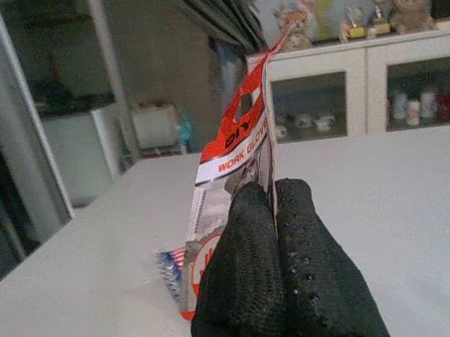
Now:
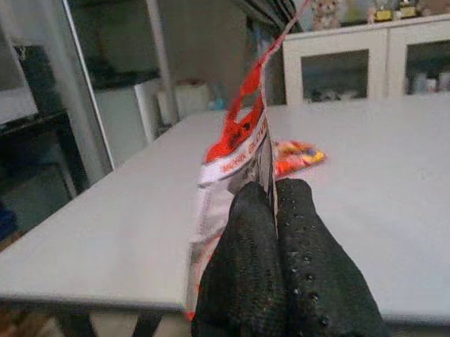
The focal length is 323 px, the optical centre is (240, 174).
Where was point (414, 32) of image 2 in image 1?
[394, 52]
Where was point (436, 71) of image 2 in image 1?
[418, 93]
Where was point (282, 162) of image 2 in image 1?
hidden
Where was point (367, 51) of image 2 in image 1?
[343, 72]
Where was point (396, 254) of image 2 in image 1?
out of view
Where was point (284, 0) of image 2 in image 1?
[248, 18]
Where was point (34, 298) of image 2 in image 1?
out of view
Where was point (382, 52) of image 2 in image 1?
[360, 74]
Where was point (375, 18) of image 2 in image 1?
[349, 36]
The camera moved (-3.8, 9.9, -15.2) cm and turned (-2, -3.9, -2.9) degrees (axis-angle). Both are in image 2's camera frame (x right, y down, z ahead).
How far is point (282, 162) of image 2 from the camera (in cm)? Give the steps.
Match in image 1: hidden, so can't triangulate
Depth ≈ 45.3 cm
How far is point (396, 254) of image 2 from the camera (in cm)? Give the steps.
Match in image 1: out of view, so can't triangulate
Depth ≈ 27.4 cm
